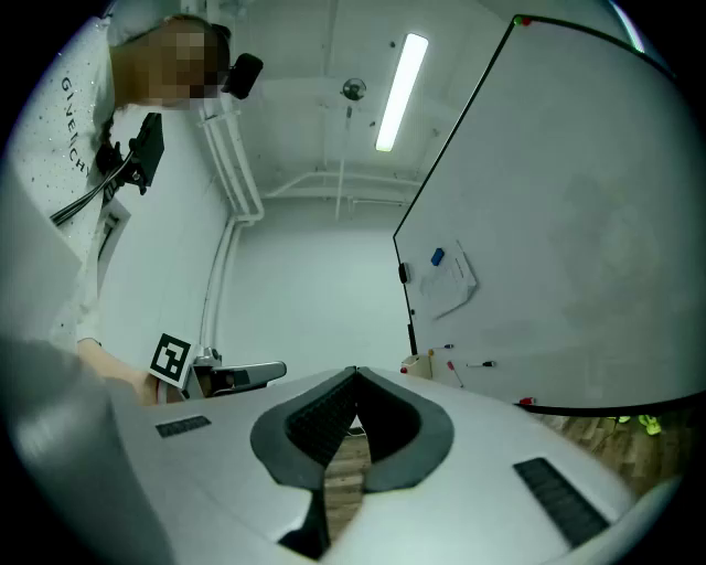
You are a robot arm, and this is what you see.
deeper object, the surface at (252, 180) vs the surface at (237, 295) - The surface at (237, 295)
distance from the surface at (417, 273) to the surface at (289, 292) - 187 cm
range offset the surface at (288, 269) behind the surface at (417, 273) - 149 cm
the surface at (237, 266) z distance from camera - 222 cm
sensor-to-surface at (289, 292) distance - 223 cm
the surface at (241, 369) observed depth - 18 cm
